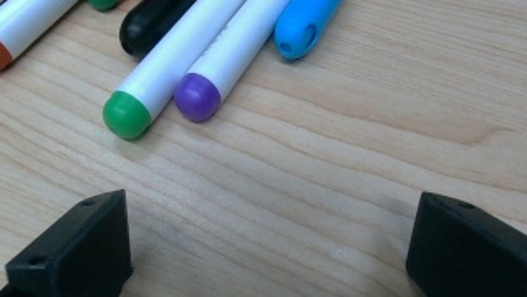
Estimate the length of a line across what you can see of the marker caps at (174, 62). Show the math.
Actual size ≈ 1.4 cm
Endpoints: (156, 46), (186, 72)
Apparent size = √((186 - 156)² + (72 - 46)²) = 40 px
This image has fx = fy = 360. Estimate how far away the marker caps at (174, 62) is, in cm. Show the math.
Distance = focal length · actual size / apparent size = 360 · 1.4 / 40 = 12.6 cm
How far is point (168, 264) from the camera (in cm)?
10.4
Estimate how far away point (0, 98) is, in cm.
13.3
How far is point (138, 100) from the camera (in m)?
0.114
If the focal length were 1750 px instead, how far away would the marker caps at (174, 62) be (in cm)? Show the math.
Distance = focal length · actual size / apparent size = 1750 · 1.4 / 40 = 61.2 cm
